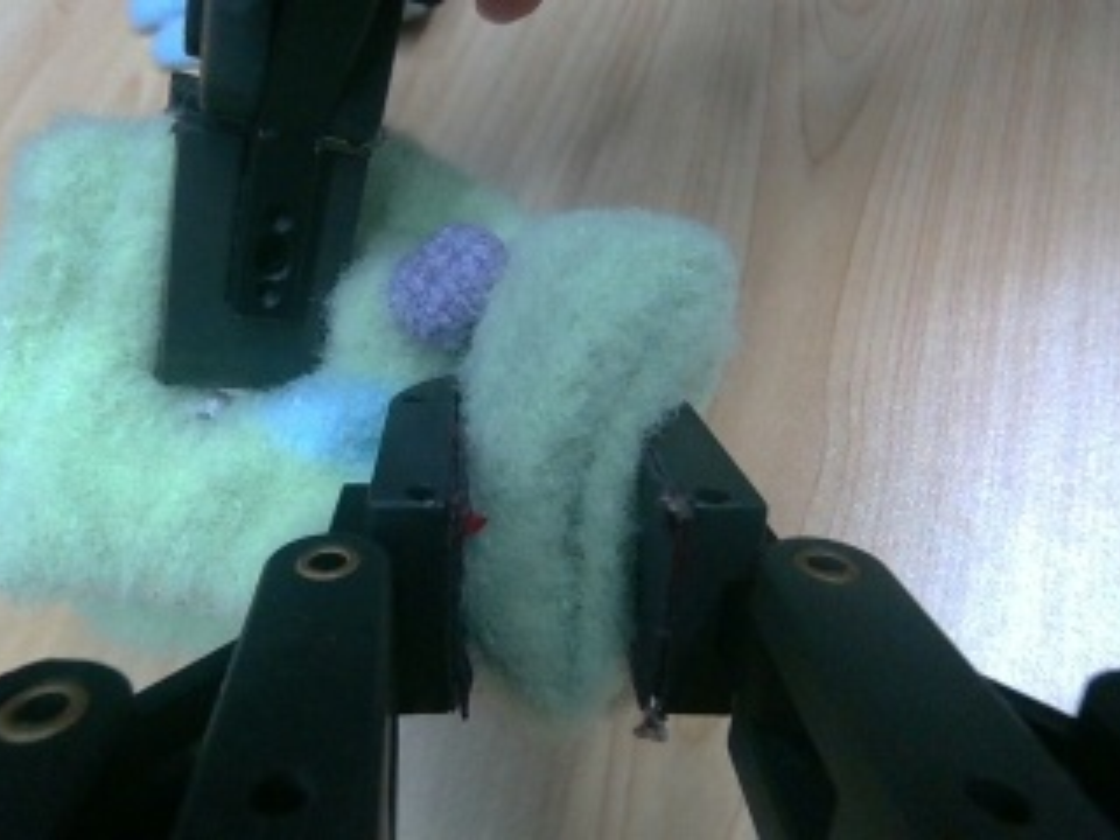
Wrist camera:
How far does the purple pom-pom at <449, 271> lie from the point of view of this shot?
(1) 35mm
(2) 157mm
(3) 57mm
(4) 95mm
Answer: 4
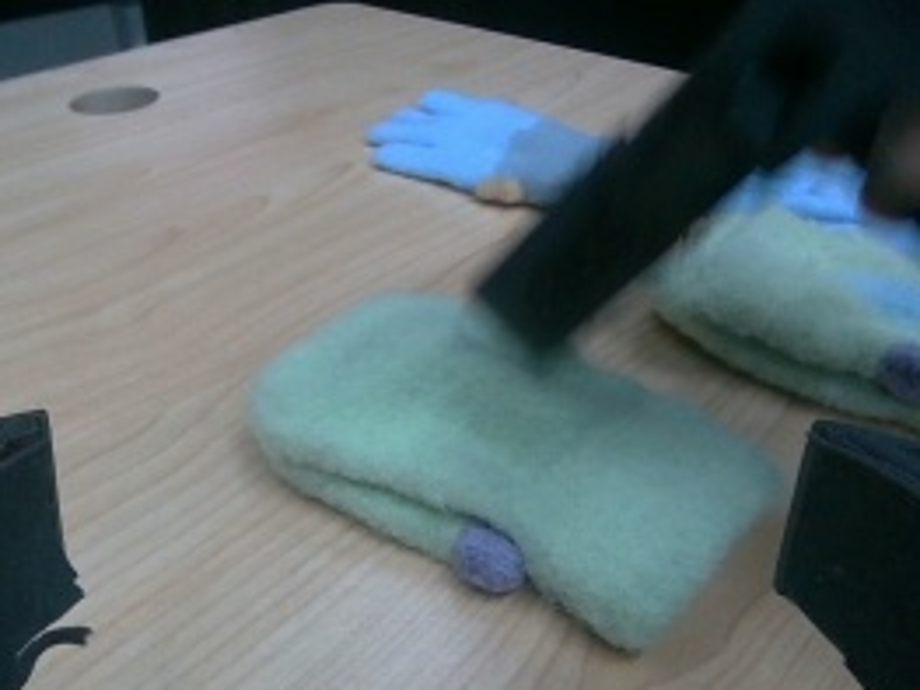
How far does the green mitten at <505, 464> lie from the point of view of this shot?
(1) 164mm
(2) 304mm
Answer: 1
